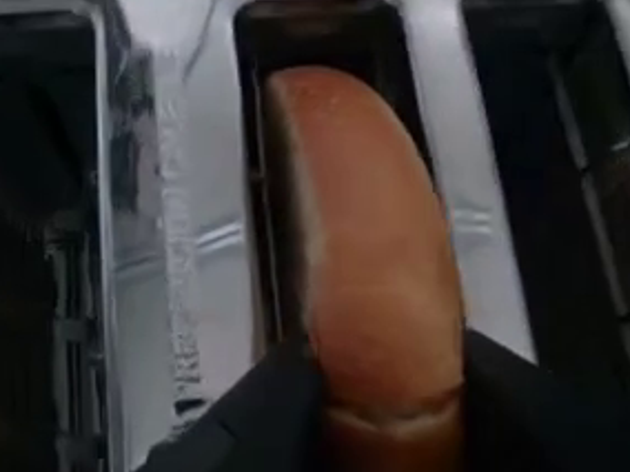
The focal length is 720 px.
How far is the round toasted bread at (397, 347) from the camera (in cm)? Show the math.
Actual size: about 2.0 cm
Edges: (313, 357), (461, 341)
Size in pixels = sqrt((461 - 313)^2 + (357 - 341)^2) = 149 px
Depth = focal length * actual size / size in pixels = 720 * 2.0 / 149 = 9.7 cm
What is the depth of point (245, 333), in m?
0.114
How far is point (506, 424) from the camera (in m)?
0.080
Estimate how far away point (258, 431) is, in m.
0.072
